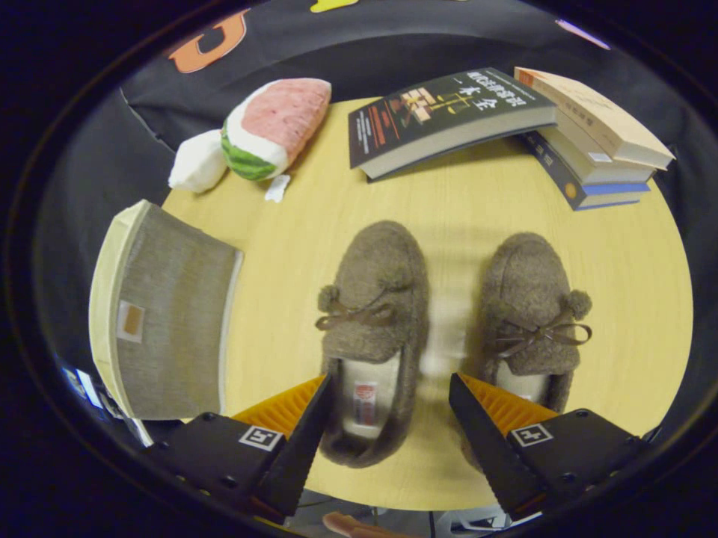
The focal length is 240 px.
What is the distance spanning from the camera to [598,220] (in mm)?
186

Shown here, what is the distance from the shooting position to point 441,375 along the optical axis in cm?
19.1

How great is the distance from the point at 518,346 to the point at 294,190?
1.145ft

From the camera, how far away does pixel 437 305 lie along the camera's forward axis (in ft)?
0.712

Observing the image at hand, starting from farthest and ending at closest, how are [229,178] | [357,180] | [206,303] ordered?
[229,178]
[357,180]
[206,303]

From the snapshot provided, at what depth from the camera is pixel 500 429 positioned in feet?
0.207

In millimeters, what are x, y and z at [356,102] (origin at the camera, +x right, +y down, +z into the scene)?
(-27, -422, 410)

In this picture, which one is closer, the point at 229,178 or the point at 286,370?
the point at 286,370

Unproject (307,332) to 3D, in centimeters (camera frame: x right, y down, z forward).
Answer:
(-5.7, 7.6, 24.7)

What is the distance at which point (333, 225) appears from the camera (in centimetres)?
28.8

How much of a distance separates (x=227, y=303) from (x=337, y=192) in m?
0.227

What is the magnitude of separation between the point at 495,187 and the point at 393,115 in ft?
0.582

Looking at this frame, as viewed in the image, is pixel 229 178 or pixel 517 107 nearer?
pixel 517 107

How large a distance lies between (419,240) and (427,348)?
127mm

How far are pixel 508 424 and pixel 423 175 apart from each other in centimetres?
30.7

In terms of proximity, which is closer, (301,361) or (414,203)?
(301,361)

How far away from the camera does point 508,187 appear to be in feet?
0.790

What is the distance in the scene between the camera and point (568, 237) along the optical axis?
0.196 meters

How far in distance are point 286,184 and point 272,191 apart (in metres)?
0.024

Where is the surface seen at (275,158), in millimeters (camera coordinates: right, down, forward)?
(-121, -171, 285)

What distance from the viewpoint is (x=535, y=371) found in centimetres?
10.5

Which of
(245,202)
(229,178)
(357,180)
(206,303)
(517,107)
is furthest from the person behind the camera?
(229,178)

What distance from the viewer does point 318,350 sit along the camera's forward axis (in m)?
0.236
